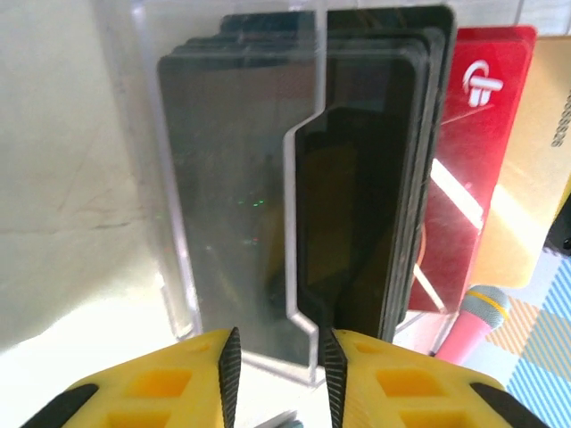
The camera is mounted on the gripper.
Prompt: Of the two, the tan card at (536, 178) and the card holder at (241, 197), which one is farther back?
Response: The tan card.

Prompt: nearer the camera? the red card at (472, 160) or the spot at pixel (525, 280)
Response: The red card at (472, 160).

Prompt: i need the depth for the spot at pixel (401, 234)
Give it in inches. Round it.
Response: 3 in.

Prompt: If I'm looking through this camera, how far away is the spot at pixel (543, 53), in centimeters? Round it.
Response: 10 cm.

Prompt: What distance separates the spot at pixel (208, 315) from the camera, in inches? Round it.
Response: 4 in.

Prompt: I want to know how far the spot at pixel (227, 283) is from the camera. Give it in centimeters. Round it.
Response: 10 cm.

